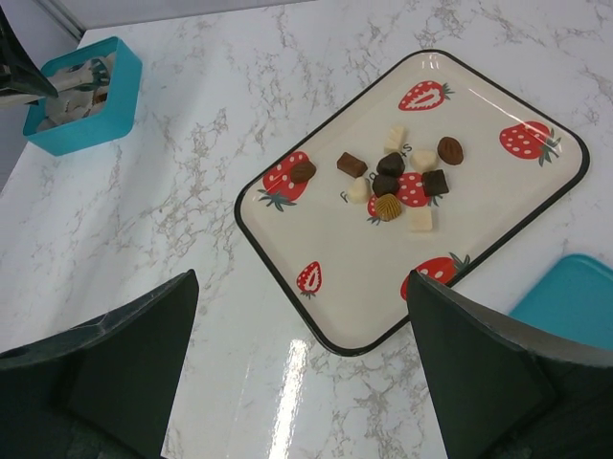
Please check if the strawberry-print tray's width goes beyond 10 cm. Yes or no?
Yes.
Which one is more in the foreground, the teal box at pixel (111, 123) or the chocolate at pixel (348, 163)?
The chocolate.
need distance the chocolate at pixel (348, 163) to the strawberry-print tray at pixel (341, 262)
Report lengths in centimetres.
12.7 cm.
